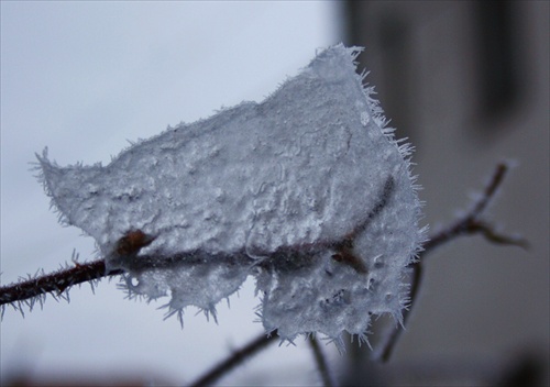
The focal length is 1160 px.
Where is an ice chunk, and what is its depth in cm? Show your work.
Location: (263, 207)
Edge pixels: (58, 210), (418, 203)
Size in the image = √((418 − 58)² + (210 − 203)²) = 360 px
Real size ≈ 7.5 cm
Depth = focal length × real size / size in the image = 1160 × 7.5 / 360 = 24.2 cm
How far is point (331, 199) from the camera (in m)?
0.243
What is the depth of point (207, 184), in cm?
24.2
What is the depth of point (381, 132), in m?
0.243
